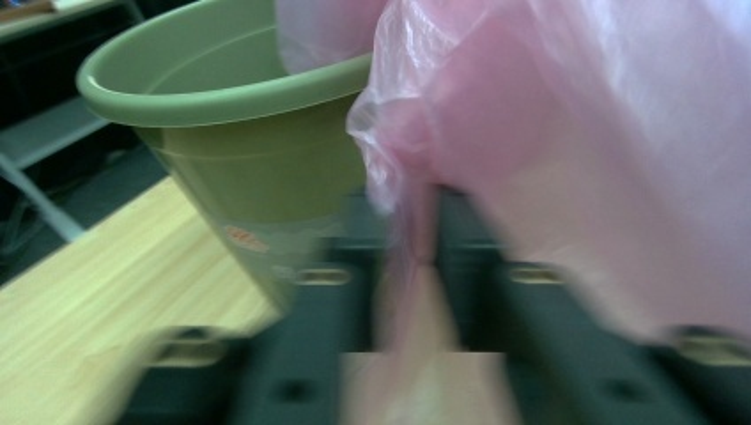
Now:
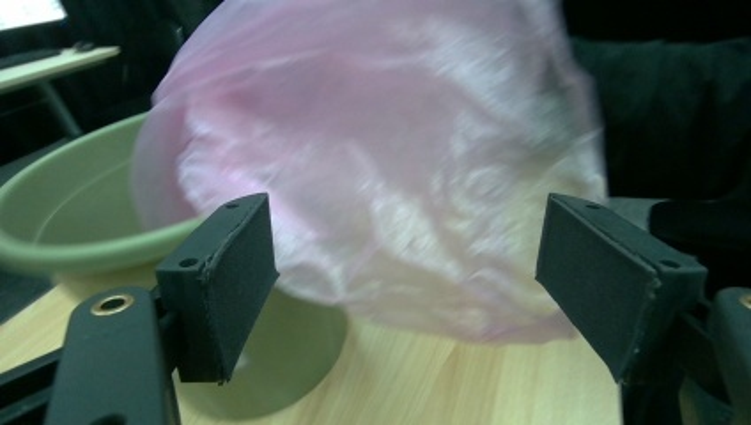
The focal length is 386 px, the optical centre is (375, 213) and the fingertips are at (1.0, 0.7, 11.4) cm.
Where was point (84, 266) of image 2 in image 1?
[216, 116]
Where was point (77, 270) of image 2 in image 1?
[202, 124]
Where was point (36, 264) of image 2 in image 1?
[146, 114]
